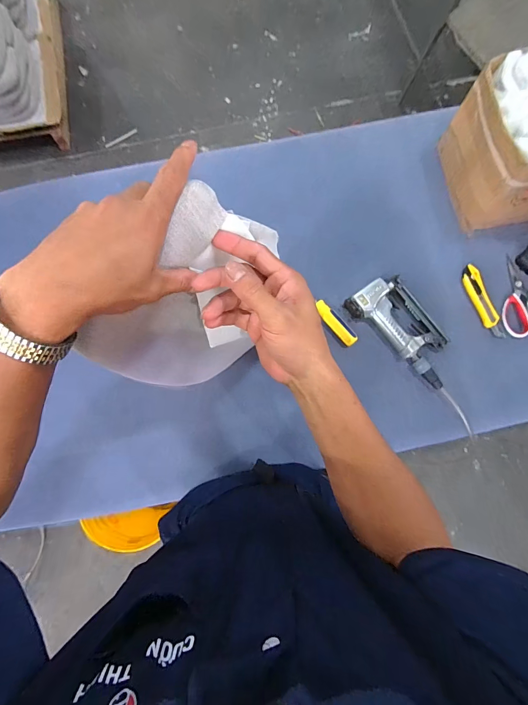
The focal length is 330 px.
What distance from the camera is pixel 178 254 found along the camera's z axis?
0.930 ft

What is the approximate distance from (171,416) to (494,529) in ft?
4.580

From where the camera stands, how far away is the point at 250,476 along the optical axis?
0.576 meters

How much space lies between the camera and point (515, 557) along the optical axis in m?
1.281

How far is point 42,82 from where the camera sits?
1603mm

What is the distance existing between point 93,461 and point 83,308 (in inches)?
22.12

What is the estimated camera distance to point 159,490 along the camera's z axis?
0.653m

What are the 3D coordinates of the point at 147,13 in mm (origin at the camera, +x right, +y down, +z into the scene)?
(-676, -1954, 1910)

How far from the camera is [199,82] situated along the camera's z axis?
69.04 inches

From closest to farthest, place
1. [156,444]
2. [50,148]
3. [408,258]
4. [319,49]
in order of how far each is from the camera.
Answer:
[156,444] → [408,258] → [50,148] → [319,49]

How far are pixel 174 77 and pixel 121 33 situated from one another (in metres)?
0.483

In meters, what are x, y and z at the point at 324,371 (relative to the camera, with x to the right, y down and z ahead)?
(0.052, 0.016, 0.283)

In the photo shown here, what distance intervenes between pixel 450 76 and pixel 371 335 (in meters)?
1.869

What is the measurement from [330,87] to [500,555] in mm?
2337

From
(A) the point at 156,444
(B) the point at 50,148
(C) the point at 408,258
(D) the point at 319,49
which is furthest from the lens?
(D) the point at 319,49

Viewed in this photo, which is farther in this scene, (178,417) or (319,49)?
(319,49)

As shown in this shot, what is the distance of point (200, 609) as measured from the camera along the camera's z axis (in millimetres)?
243

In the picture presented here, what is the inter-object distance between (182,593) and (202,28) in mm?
2607

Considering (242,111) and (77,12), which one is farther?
(77,12)

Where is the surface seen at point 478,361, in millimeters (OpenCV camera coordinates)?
(453, 18, 700)

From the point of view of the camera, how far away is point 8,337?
0.205 m

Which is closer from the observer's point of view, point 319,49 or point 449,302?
point 449,302

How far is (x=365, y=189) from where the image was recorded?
2.684 ft
